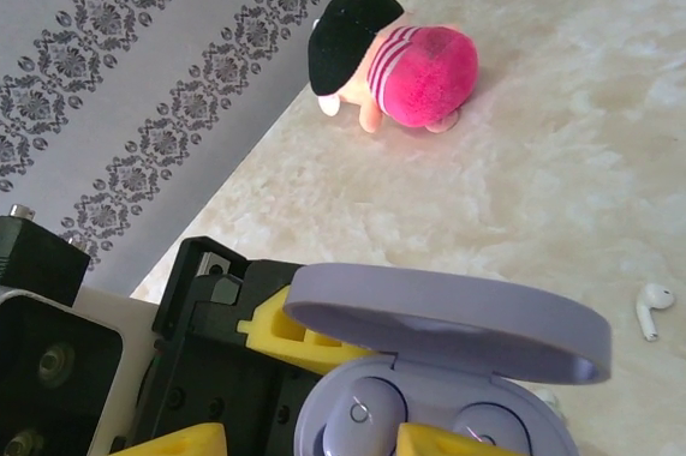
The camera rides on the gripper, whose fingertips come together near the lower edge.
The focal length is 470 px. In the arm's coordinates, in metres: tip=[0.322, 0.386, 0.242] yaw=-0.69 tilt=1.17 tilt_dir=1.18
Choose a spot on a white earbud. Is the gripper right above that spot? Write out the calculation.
White earbud: pixel (651, 297)
Where the gripper would land: (333, 448)
Error right in the image ~ 0.084 m
Error up in the image ~ 0.113 m
Image right, in the arm's axes = (cos(yaw), sin(yaw)) = (cos(-0.69), sin(-0.69)) = (0.771, -0.637)
Image up, in the arm's axes = (-sin(yaw), cos(yaw)) = (0.637, 0.771)
Move = error right * image right + error up * image up = 0.084 * (0.771, -0.637) + 0.113 * (0.637, 0.771) = (0.137, 0.034) m
New position = tip + move = (0.322, 0.386) + (0.137, 0.034) = (0.459, 0.420) m
Length of the move = sqrt(0.137**2 + 0.034**2) = 0.141 m
Lined up (within 0.02 m)? 0.141 >= 0.02, so no
